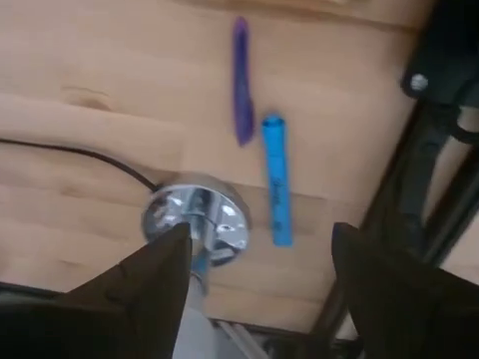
The blue marker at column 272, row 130: still ahead of the fingertips after they advance 27 cm in the direction they face? Yes or no?
no
Lateral shift needed to align the end effector with the blue marker? Round it.
Should be 2 cm to the right.
